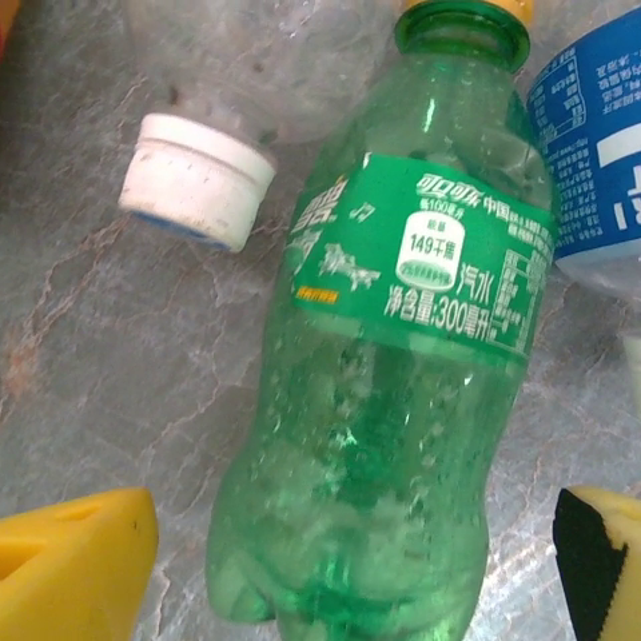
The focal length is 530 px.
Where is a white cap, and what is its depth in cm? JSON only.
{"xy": [198, 178], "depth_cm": 11.0}
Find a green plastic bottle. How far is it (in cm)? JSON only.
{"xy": [387, 402], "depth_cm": 9.8}
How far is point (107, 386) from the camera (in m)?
0.153
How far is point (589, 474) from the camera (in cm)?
15.5
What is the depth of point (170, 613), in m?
0.150
